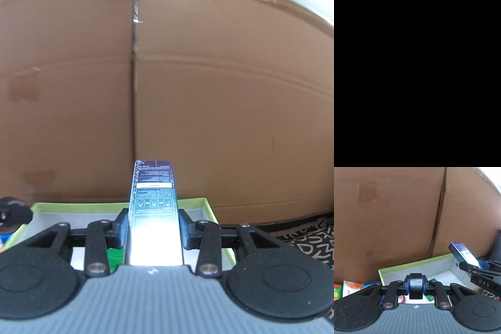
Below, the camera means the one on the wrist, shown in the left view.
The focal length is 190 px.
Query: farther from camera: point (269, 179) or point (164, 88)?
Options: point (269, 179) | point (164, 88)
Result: point (269, 179)
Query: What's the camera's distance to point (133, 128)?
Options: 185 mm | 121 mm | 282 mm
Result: 282 mm
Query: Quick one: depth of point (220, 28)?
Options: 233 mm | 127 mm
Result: 233 mm
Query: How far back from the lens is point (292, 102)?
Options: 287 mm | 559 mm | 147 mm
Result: 287 mm
